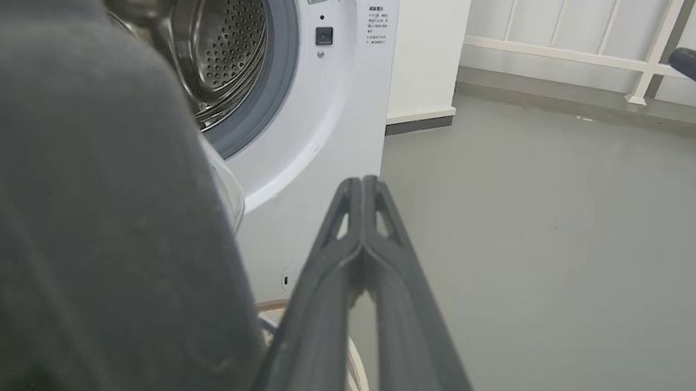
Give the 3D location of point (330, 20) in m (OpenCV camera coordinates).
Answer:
(-0.024, -0.219, 0.468)

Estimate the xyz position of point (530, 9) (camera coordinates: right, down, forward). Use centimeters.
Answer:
(85.0, -86.8, 168.5)

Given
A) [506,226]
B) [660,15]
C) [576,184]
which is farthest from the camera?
[660,15]

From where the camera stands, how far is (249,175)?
1.772 feet

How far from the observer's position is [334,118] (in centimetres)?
53.1

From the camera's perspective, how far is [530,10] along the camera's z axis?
1688mm

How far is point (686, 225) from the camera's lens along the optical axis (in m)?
0.992

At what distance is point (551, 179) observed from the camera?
116.4 centimetres

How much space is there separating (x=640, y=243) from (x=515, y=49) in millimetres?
1174

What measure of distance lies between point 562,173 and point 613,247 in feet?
1.138

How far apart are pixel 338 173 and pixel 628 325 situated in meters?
0.640

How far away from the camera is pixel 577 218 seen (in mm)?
1003

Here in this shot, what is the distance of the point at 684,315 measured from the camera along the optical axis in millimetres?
746

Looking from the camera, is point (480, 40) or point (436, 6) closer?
point (436, 6)

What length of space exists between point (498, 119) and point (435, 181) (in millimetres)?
595

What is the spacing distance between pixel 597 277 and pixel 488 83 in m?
1.278

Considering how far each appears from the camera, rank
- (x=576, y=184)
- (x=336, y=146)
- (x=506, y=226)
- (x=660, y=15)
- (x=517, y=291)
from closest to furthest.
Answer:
(x=336, y=146), (x=517, y=291), (x=506, y=226), (x=576, y=184), (x=660, y=15)

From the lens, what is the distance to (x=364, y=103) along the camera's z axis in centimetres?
53.3

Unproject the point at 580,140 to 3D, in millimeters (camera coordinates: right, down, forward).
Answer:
(885, -207, 1410)

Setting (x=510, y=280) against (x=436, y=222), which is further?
(x=436, y=222)

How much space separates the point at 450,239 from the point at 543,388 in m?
0.363

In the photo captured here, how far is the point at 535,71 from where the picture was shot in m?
1.822

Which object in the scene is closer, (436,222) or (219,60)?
(219,60)
